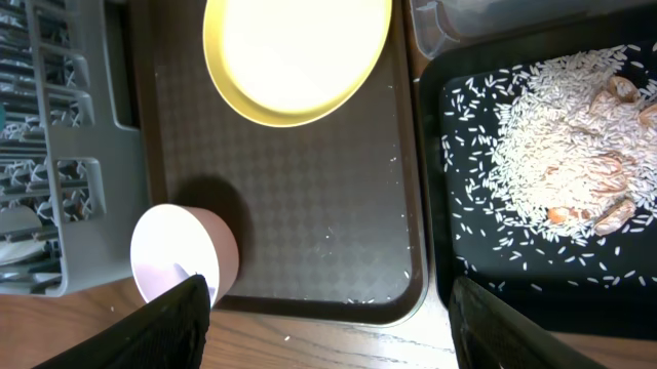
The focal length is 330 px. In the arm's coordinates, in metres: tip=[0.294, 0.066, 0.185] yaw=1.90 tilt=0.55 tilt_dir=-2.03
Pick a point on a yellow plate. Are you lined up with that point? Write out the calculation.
Yellow plate: pixel (293, 49)
Where the gripper would land: (419, 217)
Gap right in the image ≈ -0.115 m
Gap up in the image ≈ 0.146 m
Image right, in the arm's axes = (cos(yaw), sin(yaw)) = (cos(1.90), sin(1.90)) = (-0.323, 0.946)
Image up, in the arm's axes = (-sin(yaw), cos(yaw)) = (-0.946, -0.323)
Move = gap right × image right + gap up × image up = -0.115 × (-0.323, 0.946) + 0.146 × (-0.946, -0.323) = (-0.101, -0.156) m
Goal = tip + move = (0.294, 0.066) + (-0.101, -0.156) = (0.193, -0.090) m
Distance to move = √((-0.101)² + (-0.156)²) = 0.186 m
Lined up (within 0.02 m)? 0.186 ≥ 0.02, so no
